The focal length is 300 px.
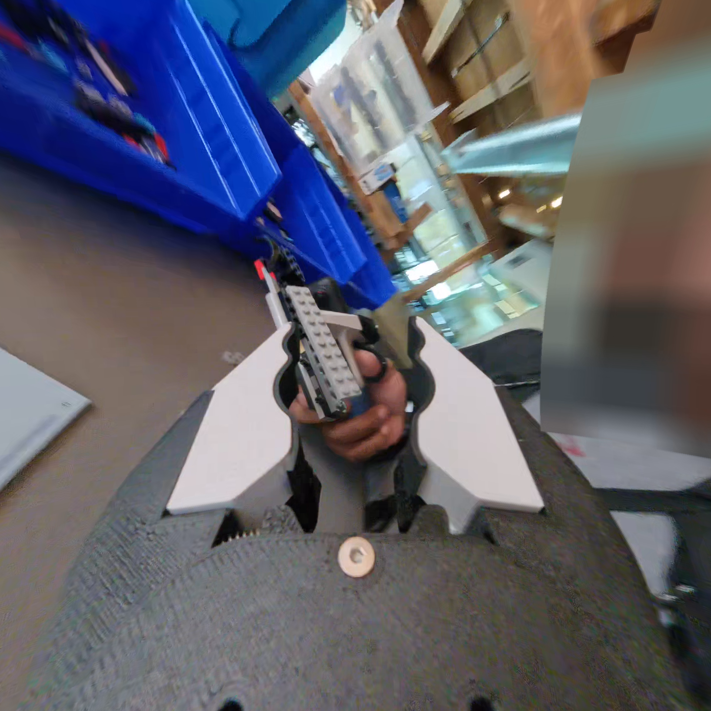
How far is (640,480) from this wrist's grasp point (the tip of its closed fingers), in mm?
257

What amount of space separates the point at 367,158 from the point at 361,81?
0.942 feet

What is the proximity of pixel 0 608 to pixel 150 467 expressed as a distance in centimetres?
9.4

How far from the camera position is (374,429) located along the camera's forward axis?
26.8 cm

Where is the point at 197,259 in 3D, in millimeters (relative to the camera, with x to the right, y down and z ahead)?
(-150, -91, 282)

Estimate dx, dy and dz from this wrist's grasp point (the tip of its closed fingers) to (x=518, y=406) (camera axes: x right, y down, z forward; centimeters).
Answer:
(4.7, 3.1, -6.7)

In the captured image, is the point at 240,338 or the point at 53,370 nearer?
the point at 53,370

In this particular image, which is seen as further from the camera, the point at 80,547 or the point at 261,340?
the point at 261,340

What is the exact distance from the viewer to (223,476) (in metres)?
0.068

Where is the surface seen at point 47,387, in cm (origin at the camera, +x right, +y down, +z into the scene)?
(-14.1, 1.4, 13.7)

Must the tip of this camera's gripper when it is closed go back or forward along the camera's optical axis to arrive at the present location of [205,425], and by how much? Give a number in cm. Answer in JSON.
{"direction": "back", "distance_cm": 7.2}

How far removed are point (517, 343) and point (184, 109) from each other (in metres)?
0.466

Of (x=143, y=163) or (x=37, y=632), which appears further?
(x=143, y=163)

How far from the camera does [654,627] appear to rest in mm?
46

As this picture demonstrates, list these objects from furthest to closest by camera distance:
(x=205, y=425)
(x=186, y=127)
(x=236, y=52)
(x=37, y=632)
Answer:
(x=236, y=52) → (x=186, y=127) → (x=37, y=632) → (x=205, y=425)

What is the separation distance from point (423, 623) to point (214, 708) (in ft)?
0.093

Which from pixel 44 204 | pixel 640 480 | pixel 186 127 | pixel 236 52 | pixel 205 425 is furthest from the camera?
pixel 236 52

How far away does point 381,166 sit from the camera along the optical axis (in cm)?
144.2

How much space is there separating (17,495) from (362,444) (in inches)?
8.10

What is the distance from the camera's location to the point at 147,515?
0.198 feet

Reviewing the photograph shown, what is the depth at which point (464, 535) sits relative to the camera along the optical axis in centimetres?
6.7

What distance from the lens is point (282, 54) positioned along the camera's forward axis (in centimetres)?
42.7

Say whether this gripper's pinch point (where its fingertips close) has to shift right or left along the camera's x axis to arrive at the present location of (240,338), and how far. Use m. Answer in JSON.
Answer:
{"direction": "left", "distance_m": 0.108}

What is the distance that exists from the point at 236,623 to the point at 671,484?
309 millimetres

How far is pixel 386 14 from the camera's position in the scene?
121.9cm

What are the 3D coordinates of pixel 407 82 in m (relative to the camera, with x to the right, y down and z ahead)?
(0.239, -1.253, 1.368)

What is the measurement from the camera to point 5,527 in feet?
0.351
